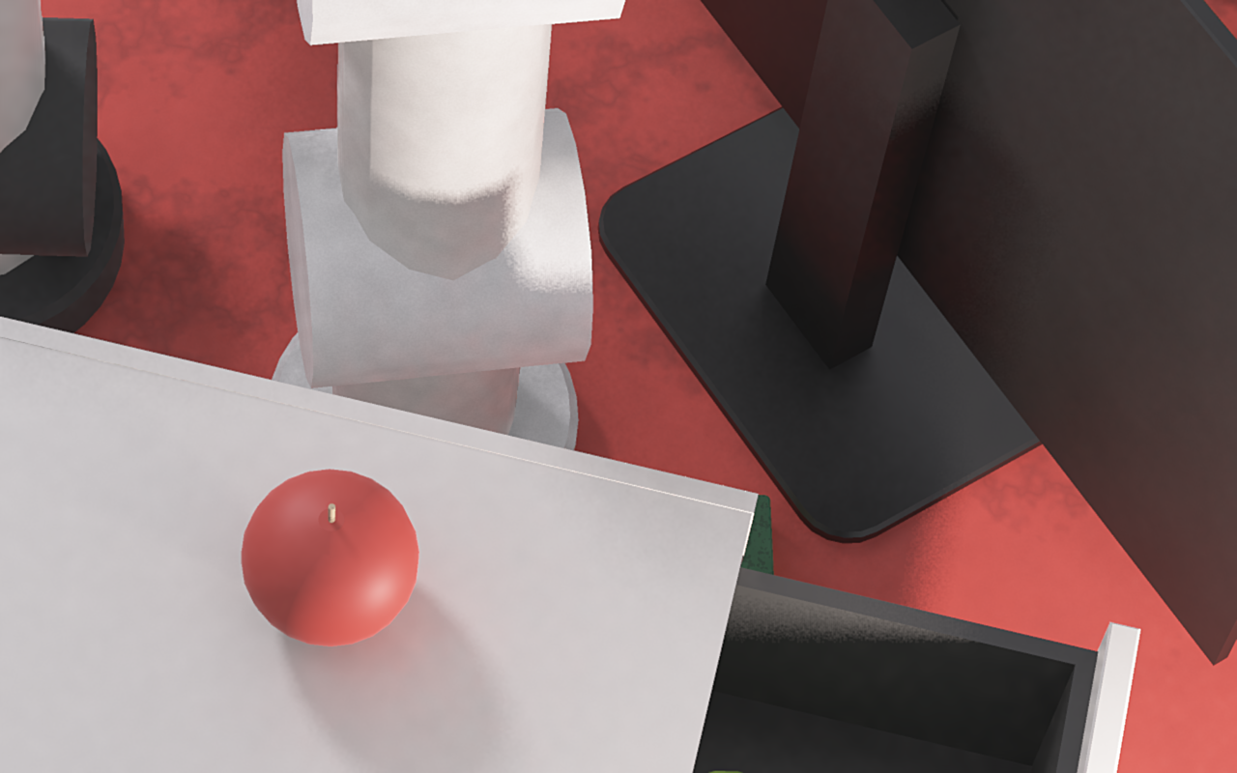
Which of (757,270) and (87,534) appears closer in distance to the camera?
(87,534)

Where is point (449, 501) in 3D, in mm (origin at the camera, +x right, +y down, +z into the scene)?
(-65, 44, 1473)

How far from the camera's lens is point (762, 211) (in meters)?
1.870

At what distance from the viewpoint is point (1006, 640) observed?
150.1cm

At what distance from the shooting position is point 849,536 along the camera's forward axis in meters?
1.787

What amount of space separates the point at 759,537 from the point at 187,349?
0.945ft

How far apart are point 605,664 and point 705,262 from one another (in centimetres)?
44.3

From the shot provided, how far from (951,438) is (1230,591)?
0.222m

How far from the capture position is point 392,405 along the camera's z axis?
169.0cm

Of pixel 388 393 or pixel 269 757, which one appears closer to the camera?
pixel 269 757

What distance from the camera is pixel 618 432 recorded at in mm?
1814

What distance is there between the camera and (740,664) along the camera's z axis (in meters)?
1.562

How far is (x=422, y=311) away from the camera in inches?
63.02

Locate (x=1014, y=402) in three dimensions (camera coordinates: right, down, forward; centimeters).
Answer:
(17.9, 0.7, 173.0)

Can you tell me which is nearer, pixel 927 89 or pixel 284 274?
pixel 927 89

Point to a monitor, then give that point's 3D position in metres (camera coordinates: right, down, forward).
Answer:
(1013, 233), at (0.171, -0.066, 1.653)

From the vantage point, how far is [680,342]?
183.0 centimetres

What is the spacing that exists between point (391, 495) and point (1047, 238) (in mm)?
352
